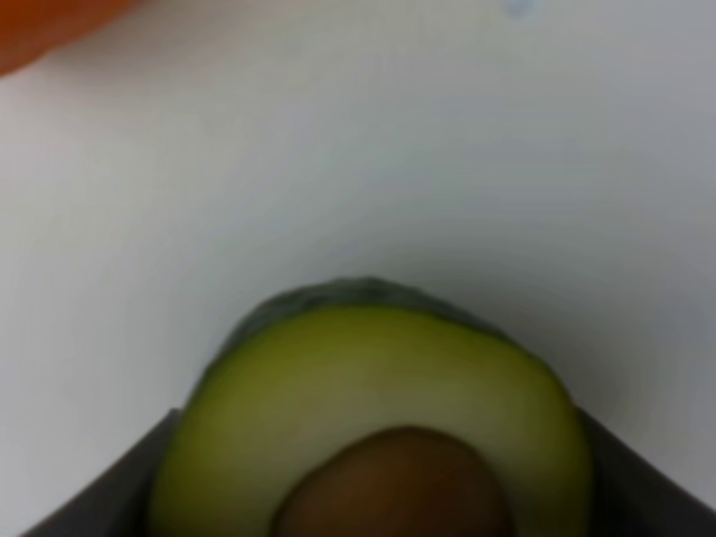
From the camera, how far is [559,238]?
11.4 centimetres

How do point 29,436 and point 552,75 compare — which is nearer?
point 552,75

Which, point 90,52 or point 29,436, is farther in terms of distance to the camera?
point 29,436

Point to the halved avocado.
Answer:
(380, 402)

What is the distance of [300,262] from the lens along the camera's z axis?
0.117 meters

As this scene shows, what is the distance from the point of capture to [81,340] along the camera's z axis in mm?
124

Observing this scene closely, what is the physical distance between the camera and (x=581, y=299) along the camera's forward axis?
0.117 meters

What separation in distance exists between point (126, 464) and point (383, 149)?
63 mm

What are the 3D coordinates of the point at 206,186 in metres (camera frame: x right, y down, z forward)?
(-0.025, -0.015, 0.114)

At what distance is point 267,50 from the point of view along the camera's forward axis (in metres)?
0.109

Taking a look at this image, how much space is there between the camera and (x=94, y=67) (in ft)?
0.357

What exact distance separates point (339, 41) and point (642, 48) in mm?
48

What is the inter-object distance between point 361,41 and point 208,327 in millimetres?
56

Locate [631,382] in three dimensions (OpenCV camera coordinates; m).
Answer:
(0.050, 0.020, 0.123)

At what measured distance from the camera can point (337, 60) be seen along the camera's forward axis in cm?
10.9

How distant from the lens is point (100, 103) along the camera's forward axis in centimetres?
11.0

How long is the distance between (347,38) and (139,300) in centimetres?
5.8

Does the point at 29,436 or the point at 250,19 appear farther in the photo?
the point at 29,436
